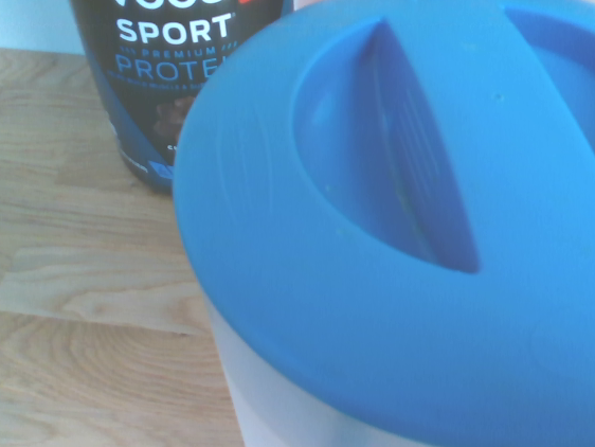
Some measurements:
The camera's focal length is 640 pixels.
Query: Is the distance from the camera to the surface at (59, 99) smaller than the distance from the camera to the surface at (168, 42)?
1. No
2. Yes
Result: 1
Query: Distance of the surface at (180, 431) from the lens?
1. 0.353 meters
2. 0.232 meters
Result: 1
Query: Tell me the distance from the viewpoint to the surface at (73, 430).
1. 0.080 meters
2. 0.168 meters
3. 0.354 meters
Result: 3
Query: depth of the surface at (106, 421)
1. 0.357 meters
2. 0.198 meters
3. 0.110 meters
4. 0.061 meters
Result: 1
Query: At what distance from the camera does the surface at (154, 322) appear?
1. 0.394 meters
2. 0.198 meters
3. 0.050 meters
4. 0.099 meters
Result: 1
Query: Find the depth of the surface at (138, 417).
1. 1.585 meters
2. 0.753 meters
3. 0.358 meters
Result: 3
